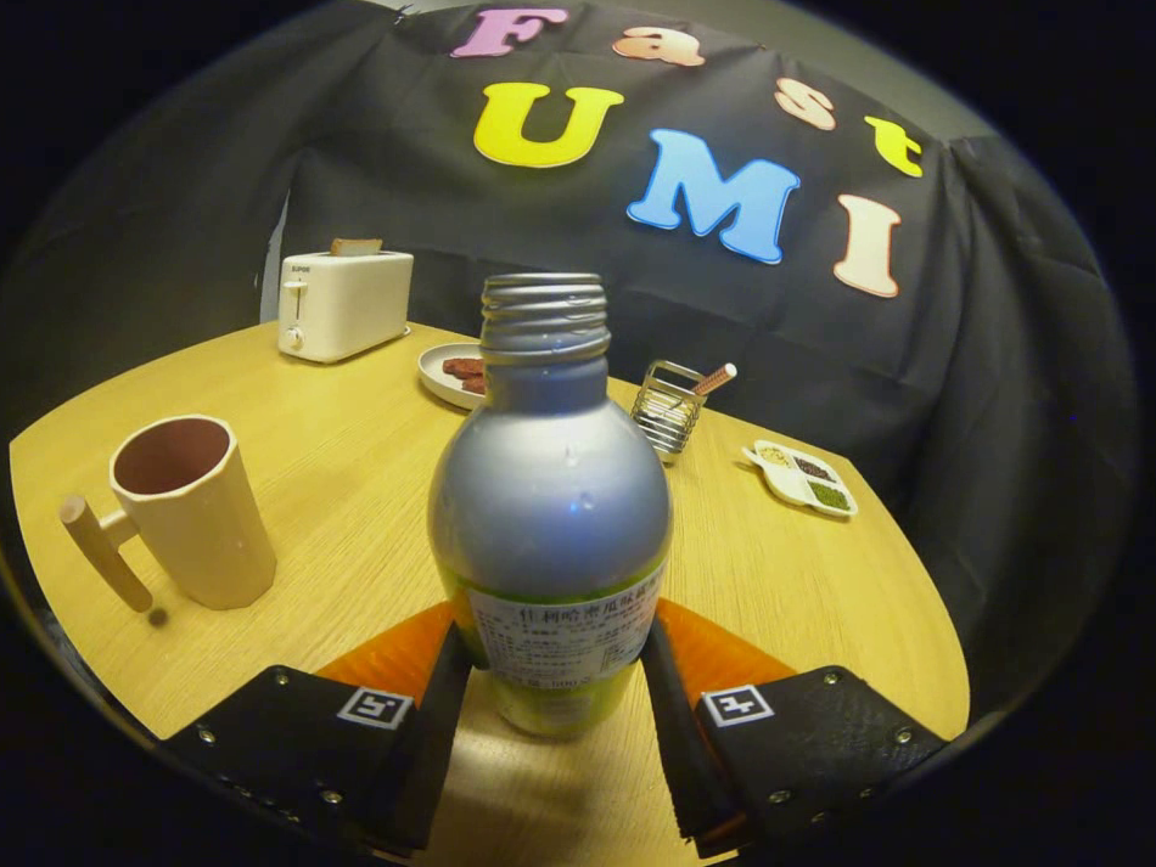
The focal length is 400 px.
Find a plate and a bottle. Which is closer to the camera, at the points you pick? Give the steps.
Plate: pixel (456, 397), depth ≈ 41.7 cm
Bottle: pixel (548, 506), depth ≈ 7.4 cm
Comparison: 7.4 < 41.7
Answer: bottle
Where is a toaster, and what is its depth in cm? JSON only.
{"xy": [342, 291], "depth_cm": 41.0}
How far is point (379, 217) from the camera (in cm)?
68.5
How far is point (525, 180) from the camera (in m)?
0.616
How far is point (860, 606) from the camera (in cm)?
26.0
